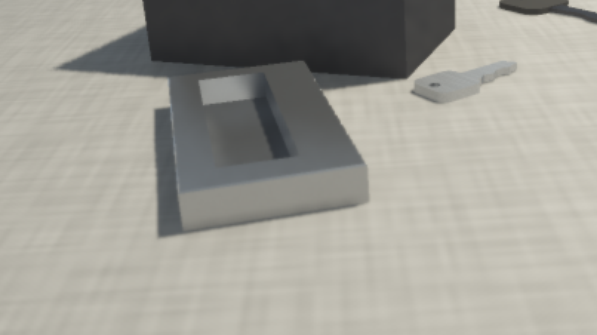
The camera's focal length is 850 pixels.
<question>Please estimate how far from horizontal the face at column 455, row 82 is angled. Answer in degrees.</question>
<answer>2</answer>
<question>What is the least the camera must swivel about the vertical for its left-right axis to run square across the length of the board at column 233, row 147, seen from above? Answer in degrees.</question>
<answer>8</answer>
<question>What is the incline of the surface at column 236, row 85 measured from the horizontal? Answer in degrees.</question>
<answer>90</answer>
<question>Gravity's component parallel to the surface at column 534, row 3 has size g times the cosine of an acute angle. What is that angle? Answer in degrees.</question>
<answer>88</answer>
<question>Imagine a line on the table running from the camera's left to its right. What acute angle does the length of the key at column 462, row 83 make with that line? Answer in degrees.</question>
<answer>31</answer>
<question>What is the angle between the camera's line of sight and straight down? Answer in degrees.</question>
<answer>65</answer>
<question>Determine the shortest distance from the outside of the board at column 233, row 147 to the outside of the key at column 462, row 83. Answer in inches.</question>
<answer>1.4</answer>
